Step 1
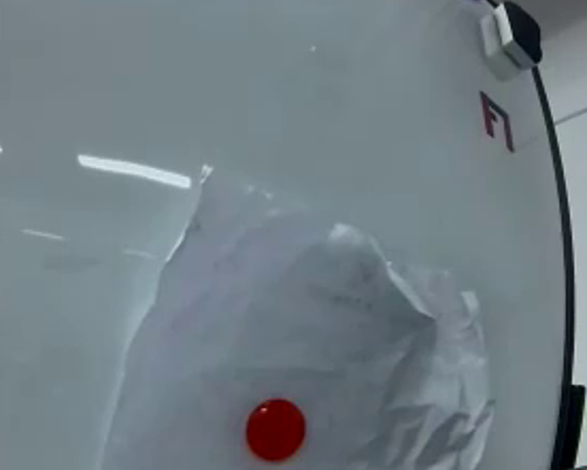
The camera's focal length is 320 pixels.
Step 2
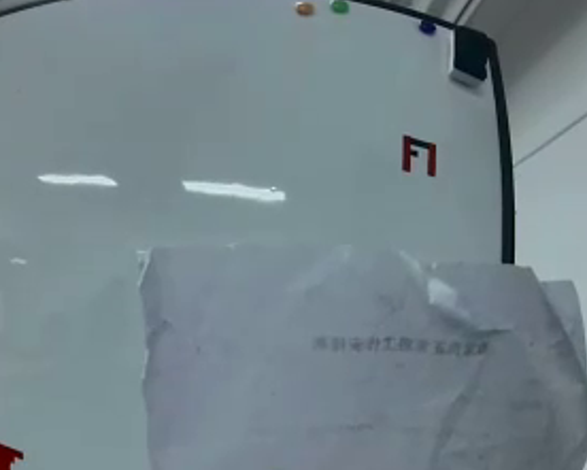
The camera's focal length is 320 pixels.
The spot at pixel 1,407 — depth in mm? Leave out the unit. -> 285
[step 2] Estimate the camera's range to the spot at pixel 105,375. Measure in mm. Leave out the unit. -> 312
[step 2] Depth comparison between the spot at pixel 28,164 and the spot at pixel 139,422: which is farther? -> spot at pixel 28,164
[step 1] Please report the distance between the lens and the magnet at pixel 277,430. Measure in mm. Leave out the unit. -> 130
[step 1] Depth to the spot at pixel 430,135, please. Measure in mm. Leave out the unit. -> 253
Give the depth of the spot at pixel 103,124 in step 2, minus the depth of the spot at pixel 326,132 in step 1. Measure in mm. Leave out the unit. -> 227
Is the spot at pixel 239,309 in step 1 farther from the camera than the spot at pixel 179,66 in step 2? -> No
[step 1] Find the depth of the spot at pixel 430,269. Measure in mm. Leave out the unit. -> 207
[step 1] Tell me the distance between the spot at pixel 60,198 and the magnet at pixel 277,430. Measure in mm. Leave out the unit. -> 149
